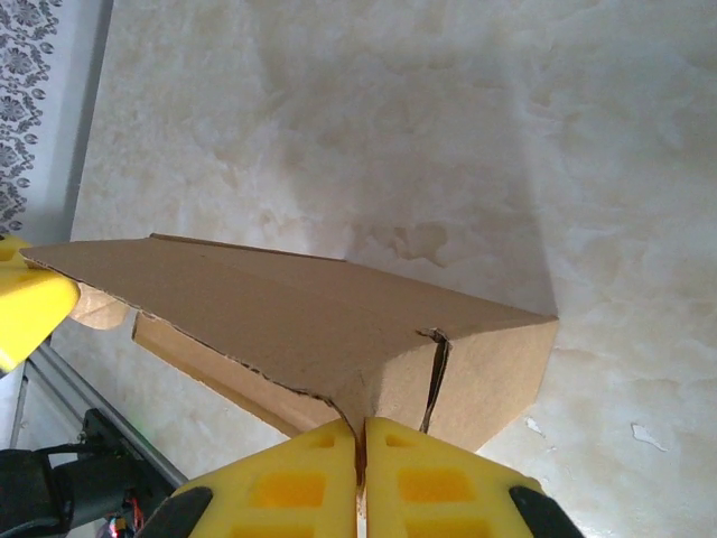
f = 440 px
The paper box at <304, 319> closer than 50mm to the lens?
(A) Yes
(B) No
(B) No

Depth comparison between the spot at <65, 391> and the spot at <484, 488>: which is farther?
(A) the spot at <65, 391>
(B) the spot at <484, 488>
(A) the spot at <65, 391>

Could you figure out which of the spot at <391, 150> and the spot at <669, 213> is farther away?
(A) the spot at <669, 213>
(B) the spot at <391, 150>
(B) the spot at <391, 150>

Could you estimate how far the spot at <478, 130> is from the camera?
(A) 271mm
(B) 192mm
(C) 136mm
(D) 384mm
(A) 271mm

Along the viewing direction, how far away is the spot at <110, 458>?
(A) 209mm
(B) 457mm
(B) 457mm

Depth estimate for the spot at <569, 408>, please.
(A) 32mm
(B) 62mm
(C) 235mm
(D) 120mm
(C) 235mm

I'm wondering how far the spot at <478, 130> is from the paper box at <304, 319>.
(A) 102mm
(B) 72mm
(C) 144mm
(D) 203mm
(D) 203mm

